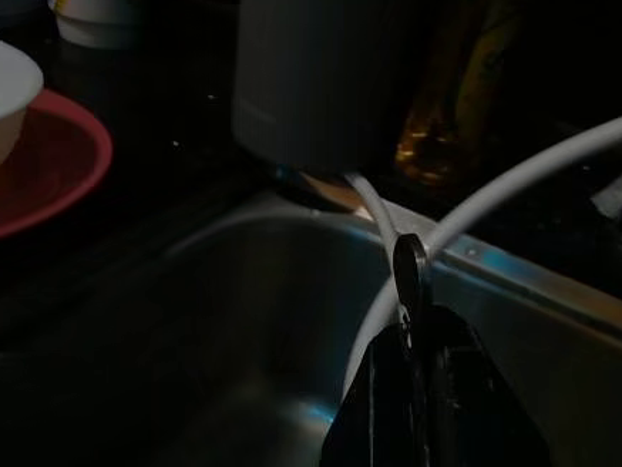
Operator: does the point at (98, 155) sit further than 20 cm away from the lens
(yes/no)
Robot: Yes
Operator: Is it more than 20 cm from the camera to the point at (283, 291)? (yes/no)
Robot: Yes
Operator: Estimate the distance that separates the point at (182, 466) and the point at (195, 259). Answer in centimeters. Just the number.
Robot: 17.4
Operator: Compute the depth of the point at (182, 466) in camera coordinates. Answer in centimeters. Just the number.
Robot: 42.5
Operator: Estimate the real-world distance between the point at (412, 244) and the point at (98, 155). Answer in centimeters. Just the number.
Robot: 26.0
